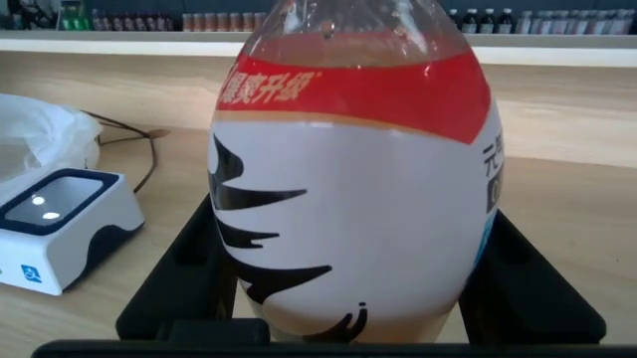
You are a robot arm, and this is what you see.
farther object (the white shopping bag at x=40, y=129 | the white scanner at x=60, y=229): The white shopping bag.
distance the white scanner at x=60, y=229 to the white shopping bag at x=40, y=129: 0.354 metres.
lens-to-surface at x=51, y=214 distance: 0.306 metres.
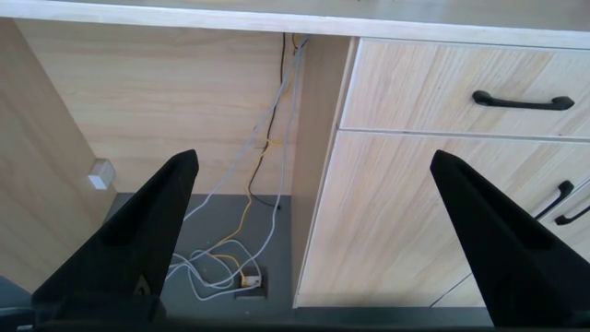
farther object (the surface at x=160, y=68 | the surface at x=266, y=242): The surface at x=266, y=242.
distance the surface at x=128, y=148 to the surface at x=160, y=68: 0.394 metres.
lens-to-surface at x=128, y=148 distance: 1.139 metres.
